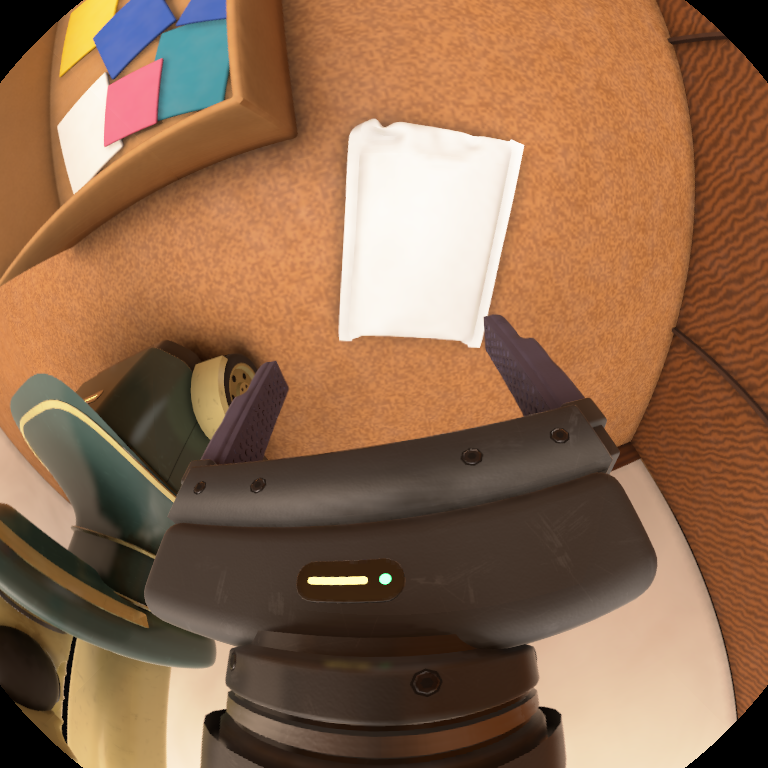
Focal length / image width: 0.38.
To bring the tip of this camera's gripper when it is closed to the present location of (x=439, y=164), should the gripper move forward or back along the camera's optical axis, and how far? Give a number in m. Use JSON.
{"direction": "forward", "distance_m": 0.100}

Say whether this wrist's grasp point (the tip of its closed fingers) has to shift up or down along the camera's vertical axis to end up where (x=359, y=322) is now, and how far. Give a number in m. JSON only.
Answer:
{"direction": "up", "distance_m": 0.067}

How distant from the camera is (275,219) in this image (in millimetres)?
320

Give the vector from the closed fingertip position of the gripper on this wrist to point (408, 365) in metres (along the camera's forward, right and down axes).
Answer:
(0.319, 0.042, -0.014)

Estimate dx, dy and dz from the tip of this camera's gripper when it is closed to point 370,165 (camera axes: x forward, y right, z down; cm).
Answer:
(11.1, -1.3, -22.6)

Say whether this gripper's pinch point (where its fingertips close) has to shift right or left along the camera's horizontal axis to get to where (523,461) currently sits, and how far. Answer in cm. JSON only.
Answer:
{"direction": "right", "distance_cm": 3.1}

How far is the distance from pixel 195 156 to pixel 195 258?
0.168 m

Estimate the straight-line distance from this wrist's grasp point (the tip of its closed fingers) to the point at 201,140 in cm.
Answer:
25.3

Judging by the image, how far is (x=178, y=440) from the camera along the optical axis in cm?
29.9

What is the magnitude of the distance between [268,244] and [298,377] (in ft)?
0.722

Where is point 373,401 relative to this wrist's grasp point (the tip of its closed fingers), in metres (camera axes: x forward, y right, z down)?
(0.361, -0.016, 0.046)

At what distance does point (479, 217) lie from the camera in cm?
29.7

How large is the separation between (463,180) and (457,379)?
0.318m

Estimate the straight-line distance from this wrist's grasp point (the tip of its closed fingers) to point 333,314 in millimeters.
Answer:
280

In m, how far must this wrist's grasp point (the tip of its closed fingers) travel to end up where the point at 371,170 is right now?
0.248

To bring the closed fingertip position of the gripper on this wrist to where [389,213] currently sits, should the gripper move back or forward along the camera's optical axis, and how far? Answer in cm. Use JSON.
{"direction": "forward", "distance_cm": 14.0}

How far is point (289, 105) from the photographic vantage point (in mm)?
211

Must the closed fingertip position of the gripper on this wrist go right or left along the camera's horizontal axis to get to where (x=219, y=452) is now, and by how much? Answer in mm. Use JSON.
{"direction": "left", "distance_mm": 60}

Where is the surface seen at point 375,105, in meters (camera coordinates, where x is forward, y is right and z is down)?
(0.238, -0.010, -0.330)

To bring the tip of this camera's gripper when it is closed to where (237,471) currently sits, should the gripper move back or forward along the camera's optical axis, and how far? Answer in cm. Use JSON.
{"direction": "back", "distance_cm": 8.2}
